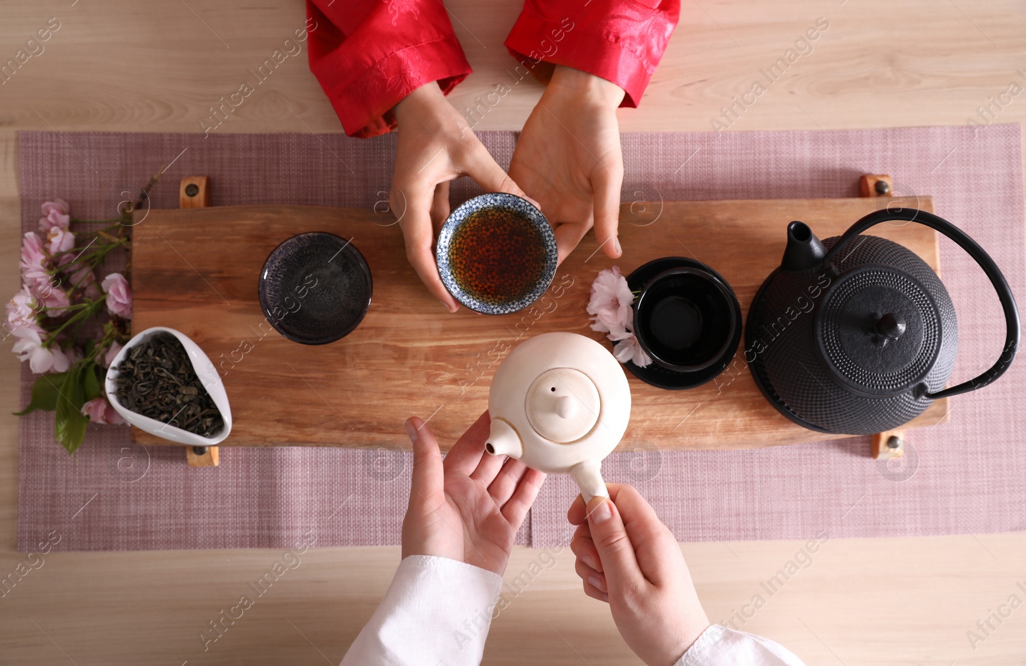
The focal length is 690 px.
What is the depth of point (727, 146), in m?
0.654
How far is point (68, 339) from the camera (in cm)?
64.5
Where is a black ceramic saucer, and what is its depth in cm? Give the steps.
Position in the image: (655, 367)
Edge pixels: (665, 257), (689, 388)
Apparent size = sqrt((689 - 665)^2 + (388 - 257)^2) = 133 px
Actual size: about 10.7 cm
Depth = focal length * actual size / apparent size = 690 * 10.7 / 133 = 55.5 cm
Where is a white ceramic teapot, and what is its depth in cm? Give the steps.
Position in the image: (559, 406)
Edge pixels: (538, 336), (588, 499)
Apparent size = sqrt((588 - 538)^2 + (499 - 336)^2) = 170 px
Actual size: about 11.3 cm
Depth = focal length * actual size / apparent size = 690 * 11.3 / 170 = 45.9 cm
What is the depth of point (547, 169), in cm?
59.6
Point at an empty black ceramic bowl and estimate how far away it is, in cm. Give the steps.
Position in the image: (315, 288)
Edge pixels: (271, 322), (359, 252)
Apparent size = sqrt((359 - 271)^2 + (322 - 252)^2) = 112 px
Actual size: about 9.1 cm
Depth = focal length * actual size / apparent size = 690 * 9.1 / 112 = 56.1 cm
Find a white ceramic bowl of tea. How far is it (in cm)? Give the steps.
Position in the image: (201, 375)
Edge pixels: (115, 356), (231, 428)
Apparent size = sqrt((231 - 115)^2 + (428 - 356)^2) = 137 px
Actual size: about 10.6 cm
Depth = focal length * actual size / apparent size = 690 * 10.6 / 137 = 53.4 cm
